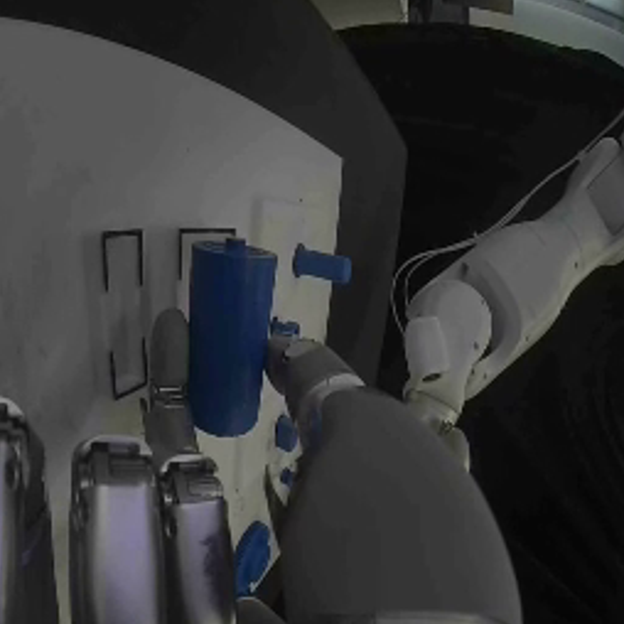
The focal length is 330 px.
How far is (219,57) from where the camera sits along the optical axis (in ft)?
0.56

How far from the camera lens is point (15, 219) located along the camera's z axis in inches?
3.25

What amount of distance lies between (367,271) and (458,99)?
1.16m

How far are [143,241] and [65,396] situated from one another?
0.201 ft

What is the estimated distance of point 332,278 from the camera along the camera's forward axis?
0.25 m

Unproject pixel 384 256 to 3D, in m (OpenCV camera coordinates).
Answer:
(0.129, -0.080, 0.593)

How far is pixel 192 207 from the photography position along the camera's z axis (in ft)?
0.53

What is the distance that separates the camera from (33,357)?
0.09m

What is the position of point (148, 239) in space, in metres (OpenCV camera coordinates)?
(-0.066, -0.027, 0.126)

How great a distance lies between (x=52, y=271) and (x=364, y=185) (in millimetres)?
395

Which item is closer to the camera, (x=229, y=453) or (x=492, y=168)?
(x=229, y=453)

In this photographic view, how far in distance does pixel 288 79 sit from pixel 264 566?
34.6 centimetres

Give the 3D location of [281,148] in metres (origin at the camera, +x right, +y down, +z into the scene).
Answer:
(-0.019, -0.096, 0.235)

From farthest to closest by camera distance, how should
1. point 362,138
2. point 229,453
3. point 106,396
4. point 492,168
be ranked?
point 492,168
point 362,138
point 229,453
point 106,396

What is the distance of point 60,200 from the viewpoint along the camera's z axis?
0.10 metres

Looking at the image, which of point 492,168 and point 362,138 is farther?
point 492,168

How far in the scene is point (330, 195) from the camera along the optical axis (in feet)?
1.07

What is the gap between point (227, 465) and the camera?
0.723 ft

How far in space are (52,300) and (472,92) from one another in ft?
5.20

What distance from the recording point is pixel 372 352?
0.61m

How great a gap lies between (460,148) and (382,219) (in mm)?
940

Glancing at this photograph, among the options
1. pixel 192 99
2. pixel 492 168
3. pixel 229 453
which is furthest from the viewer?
pixel 492 168

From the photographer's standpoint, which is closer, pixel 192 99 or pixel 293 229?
pixel 192 99
